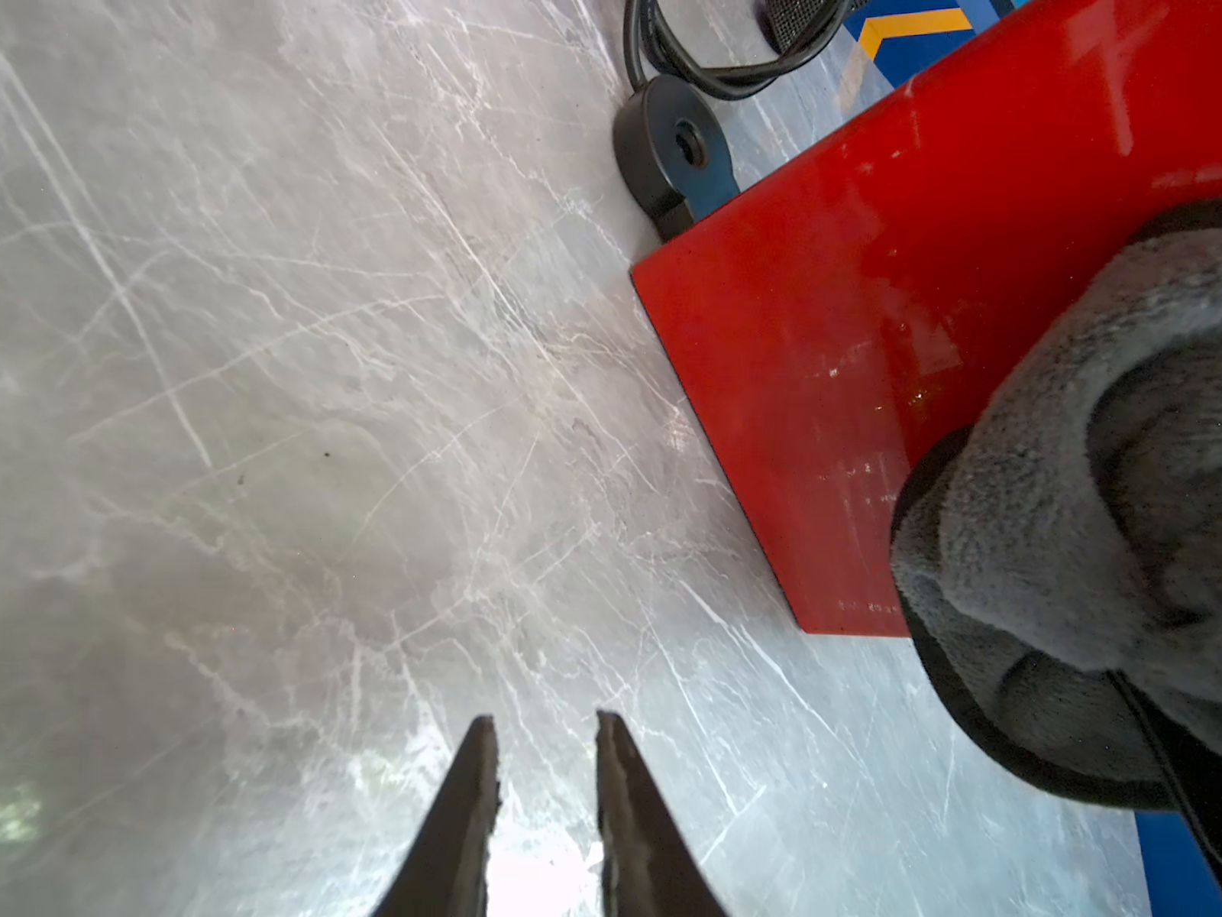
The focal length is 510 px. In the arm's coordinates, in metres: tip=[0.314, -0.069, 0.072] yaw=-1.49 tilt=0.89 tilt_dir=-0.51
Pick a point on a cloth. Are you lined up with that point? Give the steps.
Cloth: pixel (1142, 492)
Spot straight below the gripper: (429, 689)
Gap right in the picture ≈ 0.107 m
Gap up in the picture ≈ 0.044 m
Picture right, in the arm's axes = (cos(yaw), sin(yaw)) = (cos(-1.49), sin(-1.49)) = (0.081, -0.997)
Picture up, in the arm's axes = (-sin(yaw), cos(yaw)) = (0.997, 0.081)
Move = gap right × picture right + gap up × picture up = 0.107 × (0.081, -0.997) + 0.044 × (0.997, 0.081) = (0.053, -0.103) m
New position = tip + move = (0.314, -0.069) + (0.053, -0.103) = (0.367, -0.172) m
Distance to move = √(0.053² + (-0.103)²) = 0.116 m
Lined up (within 0.02 m)? 0.116 ≥ 0.02, so no
